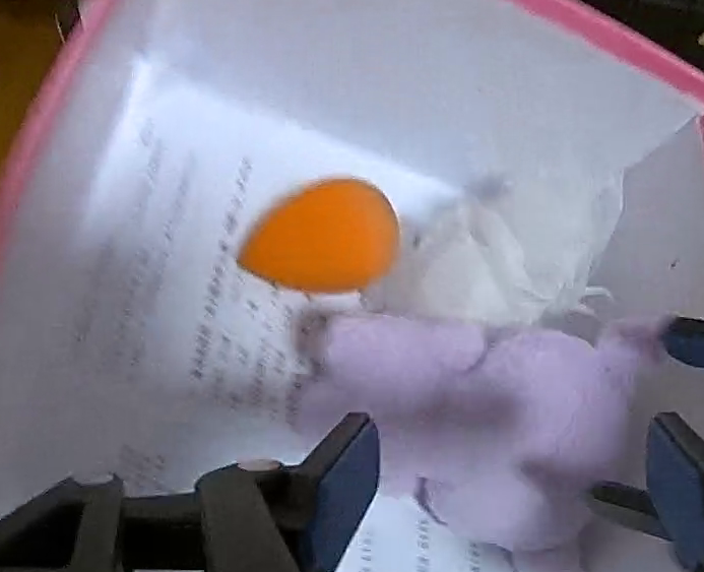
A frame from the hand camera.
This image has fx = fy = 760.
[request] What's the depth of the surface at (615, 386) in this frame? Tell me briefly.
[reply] The surface at (615, 386) has a depth from the camera of 23.2 cm.
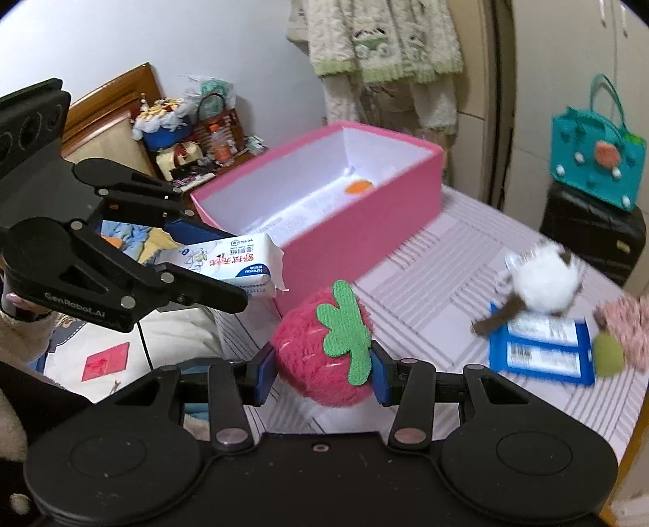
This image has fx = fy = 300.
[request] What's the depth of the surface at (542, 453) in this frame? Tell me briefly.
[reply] The surface at (542, 453) has a depth from the camera of 4.0 cm.
